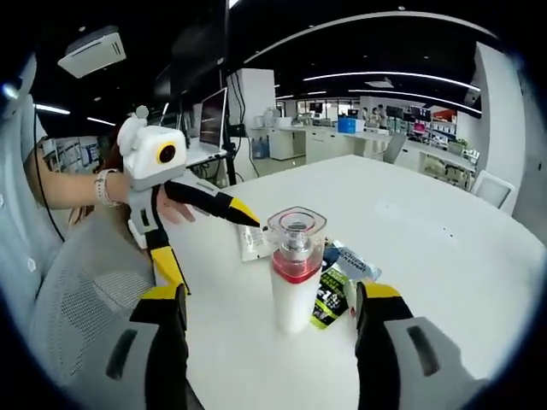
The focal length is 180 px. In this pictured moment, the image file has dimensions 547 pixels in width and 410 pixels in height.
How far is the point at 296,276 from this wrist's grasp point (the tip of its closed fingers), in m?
0.012

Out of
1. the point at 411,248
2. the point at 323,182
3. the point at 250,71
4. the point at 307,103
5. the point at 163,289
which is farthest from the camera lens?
the point at 307,103

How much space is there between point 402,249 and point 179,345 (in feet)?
1.300

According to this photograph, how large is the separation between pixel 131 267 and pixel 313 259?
0.333m

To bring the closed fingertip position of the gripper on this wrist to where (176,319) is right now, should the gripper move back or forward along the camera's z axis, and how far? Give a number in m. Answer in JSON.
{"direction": "back", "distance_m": 0.062}

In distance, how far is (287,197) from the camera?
1.800 ft

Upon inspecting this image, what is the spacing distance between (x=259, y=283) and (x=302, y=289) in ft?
0.484

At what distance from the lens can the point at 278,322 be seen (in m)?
0.198

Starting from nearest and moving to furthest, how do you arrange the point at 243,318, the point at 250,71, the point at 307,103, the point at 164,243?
1. the point at 164,243
2. the point at 243,318
3. the point at 250,71
4. the point at 307,103

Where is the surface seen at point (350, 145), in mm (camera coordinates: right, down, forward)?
(1236, -917, 2506)

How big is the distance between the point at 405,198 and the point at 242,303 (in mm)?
583

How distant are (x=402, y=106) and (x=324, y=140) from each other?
3.743 m

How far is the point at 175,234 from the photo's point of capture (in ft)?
1.337

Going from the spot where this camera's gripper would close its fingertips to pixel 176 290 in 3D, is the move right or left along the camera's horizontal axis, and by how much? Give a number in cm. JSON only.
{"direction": "left", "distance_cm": 6.7}

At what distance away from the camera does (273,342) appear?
0.179 m

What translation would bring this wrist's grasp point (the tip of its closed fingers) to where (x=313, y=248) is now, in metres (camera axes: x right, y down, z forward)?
(0.022, -0.020, 0.009)

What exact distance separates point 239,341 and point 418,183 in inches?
34.02

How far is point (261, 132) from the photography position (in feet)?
13.185

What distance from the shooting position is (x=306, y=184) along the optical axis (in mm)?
631

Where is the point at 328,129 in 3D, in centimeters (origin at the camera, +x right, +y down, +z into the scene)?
(103.1, -135.4, 293.3)

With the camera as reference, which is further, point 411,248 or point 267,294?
point 411,248

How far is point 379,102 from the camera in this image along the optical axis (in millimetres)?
4227

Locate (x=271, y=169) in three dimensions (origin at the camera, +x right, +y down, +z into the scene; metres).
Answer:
(0.000, -0.652, 3.315)

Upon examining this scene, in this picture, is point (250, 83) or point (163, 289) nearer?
point (163, 289)

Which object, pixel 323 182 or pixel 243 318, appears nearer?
pixel 243 318

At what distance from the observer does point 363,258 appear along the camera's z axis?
29.6 centimetres

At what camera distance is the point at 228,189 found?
2.128 feet
